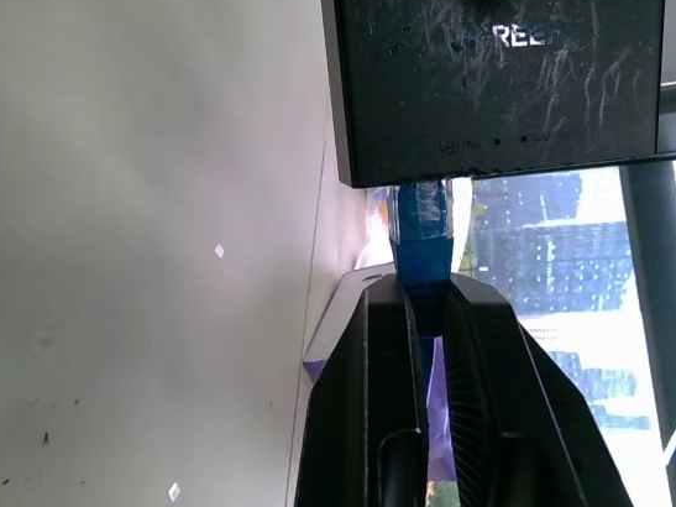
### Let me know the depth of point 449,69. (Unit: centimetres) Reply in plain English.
Looking through the camera, point 449,69 is about 7.0 cm away.

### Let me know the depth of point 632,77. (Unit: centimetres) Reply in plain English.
Looking through the camera, point 632,77 is about 7.1 cm away.

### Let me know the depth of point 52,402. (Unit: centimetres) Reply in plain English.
Looking through the camera, point 52,402 is about 10.9 cm away.

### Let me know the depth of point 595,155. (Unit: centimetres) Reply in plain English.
Looking through the camera, point 595,155 is about 7.4 cm away.

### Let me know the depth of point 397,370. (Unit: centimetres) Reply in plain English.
Looking through the camera, point 397,370 is about 6.7 cm away.

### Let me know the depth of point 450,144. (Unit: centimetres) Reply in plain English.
Looking through the camera, point 450,144 is about 7.2 cm away.

